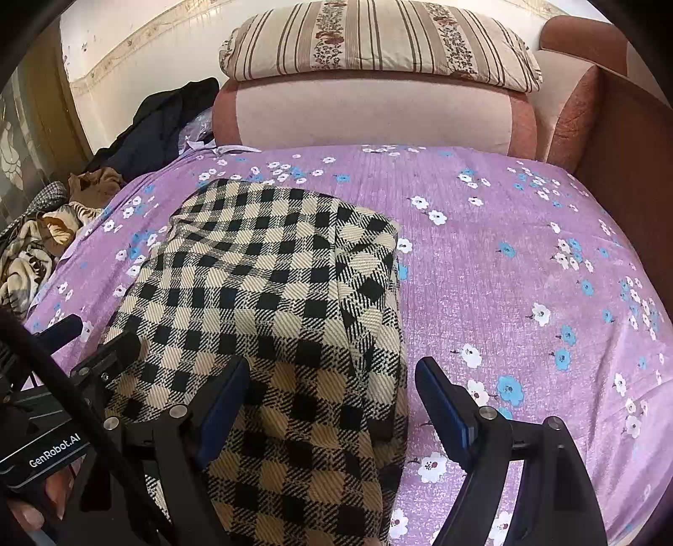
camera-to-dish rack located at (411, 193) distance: dish rack not visible
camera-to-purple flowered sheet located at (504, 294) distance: 0.208 m
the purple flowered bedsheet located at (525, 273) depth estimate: 0.219 m
